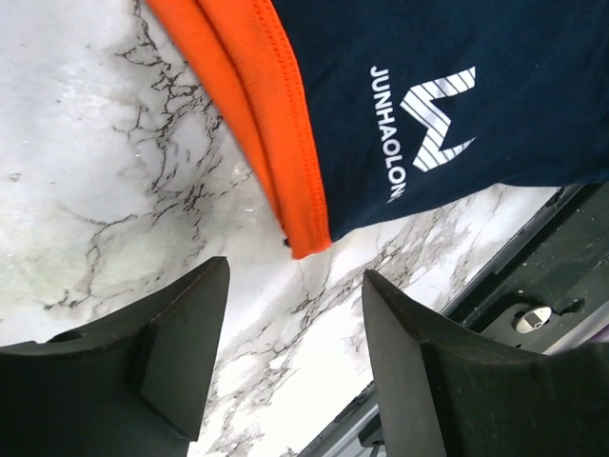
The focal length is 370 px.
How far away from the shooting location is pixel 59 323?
0.17 m

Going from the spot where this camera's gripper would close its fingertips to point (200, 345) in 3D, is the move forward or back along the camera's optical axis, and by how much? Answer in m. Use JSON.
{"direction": "back", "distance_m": 0.050}

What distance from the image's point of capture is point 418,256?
21.3 cm

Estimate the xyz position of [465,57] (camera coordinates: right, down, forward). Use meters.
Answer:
(0.060, -0.067, 0.141)

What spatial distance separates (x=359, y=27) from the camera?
0.414ft

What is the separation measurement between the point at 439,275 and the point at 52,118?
0.21 metres

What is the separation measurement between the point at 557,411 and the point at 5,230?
0.577 ft

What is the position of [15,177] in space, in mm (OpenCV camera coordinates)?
(-103, -20, 130)

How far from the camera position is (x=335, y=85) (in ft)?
0.45

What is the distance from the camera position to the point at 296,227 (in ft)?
0.54

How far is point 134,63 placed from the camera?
11.9cm

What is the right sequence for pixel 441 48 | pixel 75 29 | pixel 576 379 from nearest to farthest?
pixel 576 379, pixel 75 29, pixel 441 48

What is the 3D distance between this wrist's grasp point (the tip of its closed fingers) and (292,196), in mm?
34

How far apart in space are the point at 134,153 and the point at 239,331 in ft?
0.38

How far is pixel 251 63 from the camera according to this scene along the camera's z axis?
0.402 feet

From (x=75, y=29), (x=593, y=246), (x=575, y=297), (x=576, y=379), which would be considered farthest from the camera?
(x=575, y=297)

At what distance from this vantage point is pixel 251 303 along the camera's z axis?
0.20m

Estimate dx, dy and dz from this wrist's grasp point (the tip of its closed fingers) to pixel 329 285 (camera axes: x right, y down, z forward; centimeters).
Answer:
(1.9, 1.0, 5.9)

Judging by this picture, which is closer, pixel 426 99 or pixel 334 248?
pixel 426 99

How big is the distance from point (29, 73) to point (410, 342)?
0.13 metres

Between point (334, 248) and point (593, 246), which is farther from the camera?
point (593, 246)

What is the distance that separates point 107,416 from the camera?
0.207ft

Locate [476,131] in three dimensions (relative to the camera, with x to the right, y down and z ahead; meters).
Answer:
(0.074, -0.044, 0.162)

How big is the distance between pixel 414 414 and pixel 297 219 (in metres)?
0.11

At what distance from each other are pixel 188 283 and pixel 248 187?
0.06 m

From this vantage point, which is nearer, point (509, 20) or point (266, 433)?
point (509, 20)

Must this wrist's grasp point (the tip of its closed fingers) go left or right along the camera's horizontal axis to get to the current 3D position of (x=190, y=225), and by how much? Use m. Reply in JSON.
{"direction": "left", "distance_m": 0.044}
